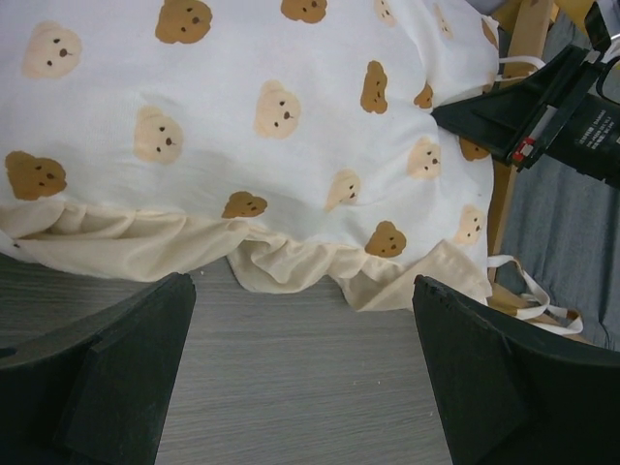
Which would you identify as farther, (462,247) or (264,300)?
(264,300)

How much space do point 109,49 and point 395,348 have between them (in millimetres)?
402

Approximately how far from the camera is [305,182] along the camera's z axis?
0.281 m

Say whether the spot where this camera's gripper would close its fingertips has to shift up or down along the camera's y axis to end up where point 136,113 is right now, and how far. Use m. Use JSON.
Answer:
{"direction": "up", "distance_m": 0.090}

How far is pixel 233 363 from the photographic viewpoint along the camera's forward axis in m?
0.362

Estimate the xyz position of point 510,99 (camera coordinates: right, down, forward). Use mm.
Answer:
(174, -118, 329)

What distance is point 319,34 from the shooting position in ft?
0.887

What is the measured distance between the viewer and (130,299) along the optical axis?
0.111 meters

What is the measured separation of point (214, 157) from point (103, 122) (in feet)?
0.220

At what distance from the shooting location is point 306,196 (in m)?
0.286

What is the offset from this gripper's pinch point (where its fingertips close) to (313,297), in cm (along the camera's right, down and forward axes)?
(0.6, 4.9, 25.9)

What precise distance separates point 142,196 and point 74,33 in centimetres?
9.9

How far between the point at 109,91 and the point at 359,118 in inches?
6.55

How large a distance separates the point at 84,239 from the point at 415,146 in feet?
0.842

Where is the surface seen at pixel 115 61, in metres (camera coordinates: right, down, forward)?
(-0.113, -0.100, 0.217)

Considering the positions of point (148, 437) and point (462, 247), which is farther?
point (462, 247)

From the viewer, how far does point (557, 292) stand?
0.492 m

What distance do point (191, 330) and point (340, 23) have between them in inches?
11.24

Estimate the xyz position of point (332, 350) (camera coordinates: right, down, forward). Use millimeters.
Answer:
(24, 126, 413)

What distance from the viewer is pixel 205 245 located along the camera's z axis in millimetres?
296

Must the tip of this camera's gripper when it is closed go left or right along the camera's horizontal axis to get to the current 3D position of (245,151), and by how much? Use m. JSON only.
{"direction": "left", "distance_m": 0.041}

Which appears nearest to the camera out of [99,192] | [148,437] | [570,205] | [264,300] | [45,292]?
[148,437]

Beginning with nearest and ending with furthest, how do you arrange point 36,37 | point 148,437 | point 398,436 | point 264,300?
point 148,437
point 36,37
point 264,300
point 398,436

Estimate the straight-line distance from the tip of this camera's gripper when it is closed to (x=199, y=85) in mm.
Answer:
155

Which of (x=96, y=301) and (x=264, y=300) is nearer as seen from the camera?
(x=96, y=301)

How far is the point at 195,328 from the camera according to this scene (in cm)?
34.8

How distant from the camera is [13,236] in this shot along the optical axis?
23.5cm
